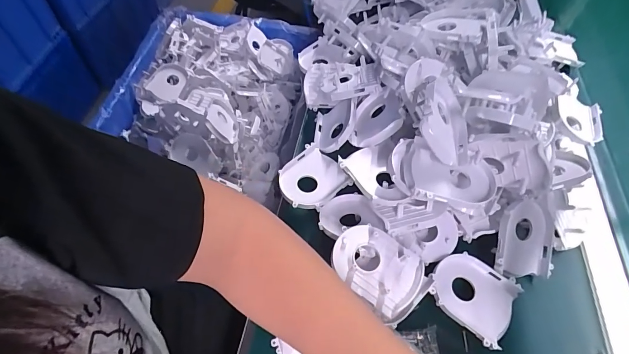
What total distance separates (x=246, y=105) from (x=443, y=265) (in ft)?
1.79

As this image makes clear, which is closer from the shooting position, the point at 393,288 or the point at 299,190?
the point at 393,288

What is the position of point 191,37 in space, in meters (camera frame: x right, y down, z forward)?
(-0.257, -0.292, 0.708)

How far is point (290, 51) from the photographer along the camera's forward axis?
0.79 m

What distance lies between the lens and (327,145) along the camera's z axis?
0.41 meters

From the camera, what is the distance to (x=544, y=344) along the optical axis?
33.3cm

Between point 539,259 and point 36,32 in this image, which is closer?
point 539,259

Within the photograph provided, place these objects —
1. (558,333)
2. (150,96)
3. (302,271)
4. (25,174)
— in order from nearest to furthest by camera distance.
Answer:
(25,174) → (302,271) → (558,333) → (150,96)

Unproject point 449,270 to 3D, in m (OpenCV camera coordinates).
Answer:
(0.135, 0.093, 0.339)

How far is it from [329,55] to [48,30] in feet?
3.29

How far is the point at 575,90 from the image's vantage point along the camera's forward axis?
1.603 ft

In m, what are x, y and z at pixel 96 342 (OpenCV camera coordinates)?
(-0.134, 0.102, 0.208)

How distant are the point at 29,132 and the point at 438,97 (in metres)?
0.31

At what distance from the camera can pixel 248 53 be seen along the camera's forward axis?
0.74 meters

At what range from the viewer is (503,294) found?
33.2 centimetres

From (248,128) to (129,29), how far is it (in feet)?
3.35

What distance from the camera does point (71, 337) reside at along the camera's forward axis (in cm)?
19.5

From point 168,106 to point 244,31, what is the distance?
31.2 centimetres

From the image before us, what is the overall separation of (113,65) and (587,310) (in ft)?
4.72

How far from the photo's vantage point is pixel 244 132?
578 millimetres

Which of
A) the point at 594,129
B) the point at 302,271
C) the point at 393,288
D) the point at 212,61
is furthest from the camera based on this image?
the point at 212,61

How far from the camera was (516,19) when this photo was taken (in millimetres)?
552

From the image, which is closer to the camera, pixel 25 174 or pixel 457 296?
pixel 25 174
